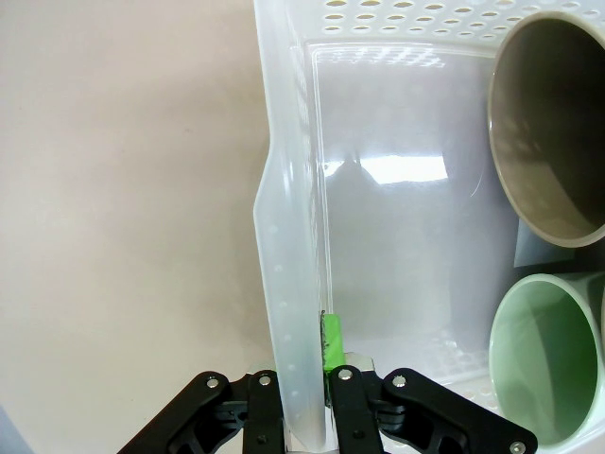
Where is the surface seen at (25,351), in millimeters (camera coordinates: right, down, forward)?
(-185, 80, 173)

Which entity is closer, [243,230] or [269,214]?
[269,214]

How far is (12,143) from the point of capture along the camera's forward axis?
141mm

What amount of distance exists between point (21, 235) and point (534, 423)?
0.312 meters

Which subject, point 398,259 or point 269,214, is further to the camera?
point 398,259

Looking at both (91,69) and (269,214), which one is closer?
(269,214)

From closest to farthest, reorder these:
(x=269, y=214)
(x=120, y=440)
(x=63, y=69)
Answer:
(x=269, y=214)
(x=63, y=69)
(x=120, y=440)

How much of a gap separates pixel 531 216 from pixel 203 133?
0.534 feet

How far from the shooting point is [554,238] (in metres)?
0.124

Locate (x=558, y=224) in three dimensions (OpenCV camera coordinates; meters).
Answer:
(0.127, -0.005, 0.132)

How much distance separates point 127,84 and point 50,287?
0.401 feet

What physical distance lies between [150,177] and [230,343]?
0.099m

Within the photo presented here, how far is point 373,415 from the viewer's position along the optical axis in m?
0.081

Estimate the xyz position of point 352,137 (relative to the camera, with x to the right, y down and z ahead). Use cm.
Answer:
(2.7, -4.6, 15.7)

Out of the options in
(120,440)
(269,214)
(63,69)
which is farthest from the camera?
(120,440)

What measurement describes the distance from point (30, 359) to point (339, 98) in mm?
255

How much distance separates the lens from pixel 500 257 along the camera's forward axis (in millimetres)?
174

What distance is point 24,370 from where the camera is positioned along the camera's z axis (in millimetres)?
177

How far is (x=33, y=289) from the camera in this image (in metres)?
0.163

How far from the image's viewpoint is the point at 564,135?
0.147 meters

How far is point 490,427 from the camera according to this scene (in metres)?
0.070

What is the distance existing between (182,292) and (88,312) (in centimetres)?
6.2

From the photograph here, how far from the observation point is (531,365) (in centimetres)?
16.0
